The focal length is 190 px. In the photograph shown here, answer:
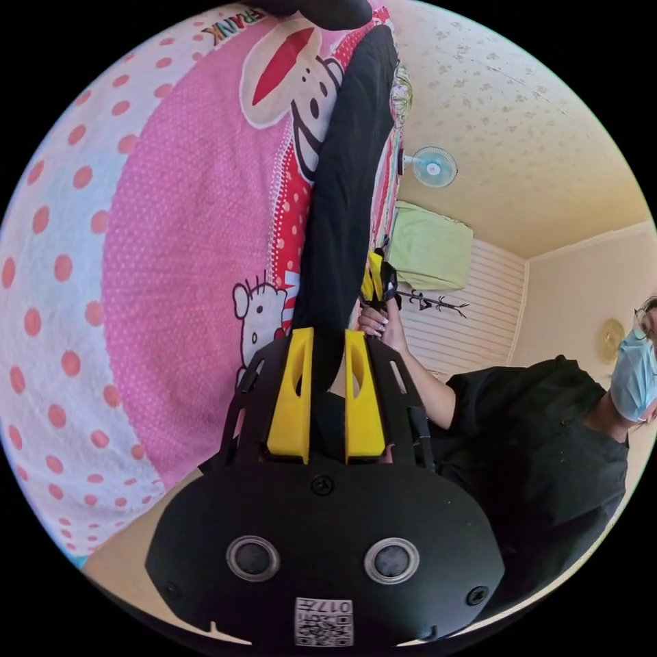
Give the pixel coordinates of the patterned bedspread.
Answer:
[137,274]

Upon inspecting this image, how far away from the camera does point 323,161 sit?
0.179m

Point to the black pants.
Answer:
(342, 205)

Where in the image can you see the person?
(540, 439)
